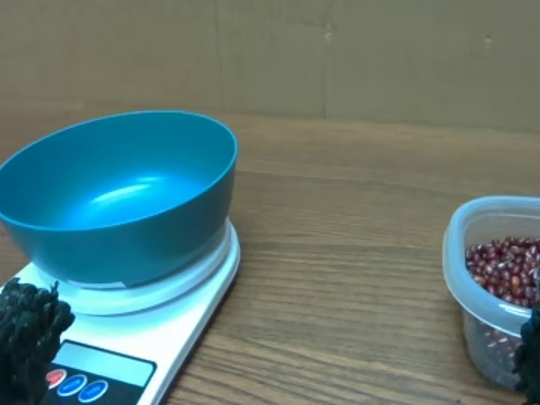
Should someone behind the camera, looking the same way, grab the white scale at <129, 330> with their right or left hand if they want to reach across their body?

Right

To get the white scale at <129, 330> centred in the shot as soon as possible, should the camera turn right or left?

Left

